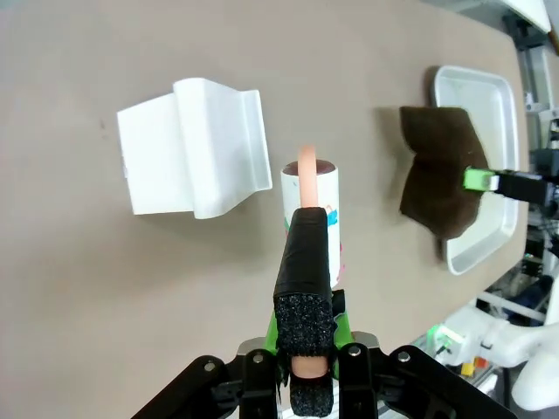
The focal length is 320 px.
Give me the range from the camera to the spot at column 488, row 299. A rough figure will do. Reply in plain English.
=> 201 cm.
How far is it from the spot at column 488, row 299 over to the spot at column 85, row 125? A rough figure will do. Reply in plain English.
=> 262 cm or so.
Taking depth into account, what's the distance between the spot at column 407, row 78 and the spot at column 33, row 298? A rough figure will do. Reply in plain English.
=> Somewhere around 57 cm.
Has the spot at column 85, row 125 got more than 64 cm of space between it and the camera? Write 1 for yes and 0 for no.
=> 0
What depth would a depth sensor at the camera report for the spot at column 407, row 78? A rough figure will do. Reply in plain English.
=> Around 42 cm.
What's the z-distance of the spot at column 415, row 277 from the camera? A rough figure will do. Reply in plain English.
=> About 49 cm from the camera.
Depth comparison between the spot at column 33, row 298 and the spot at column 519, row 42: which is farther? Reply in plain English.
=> That would be the spot at column 519, row 42.
